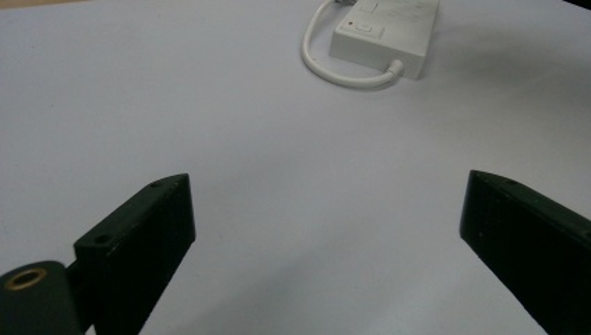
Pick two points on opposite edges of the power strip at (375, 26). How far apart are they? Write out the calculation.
Physical size ≈ 8.3 cm
Opposite edges: (344, 19), (429, 40)
Apparent size = sqrt((429 - 344)^2 + (40 - 19)^2) = 88 px
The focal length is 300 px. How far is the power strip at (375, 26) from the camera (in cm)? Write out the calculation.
Depth = focal length * physical size / apparent size = 300 * 8.3 / 88 = 28.3 cm
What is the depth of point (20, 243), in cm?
15.0
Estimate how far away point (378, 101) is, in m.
0.254
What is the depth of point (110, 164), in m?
0.187
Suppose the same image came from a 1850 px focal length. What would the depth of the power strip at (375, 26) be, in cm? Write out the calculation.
Depth = focal length * physical size / apparent size = 1850 * 8.3 / 88 = 174.5 cm
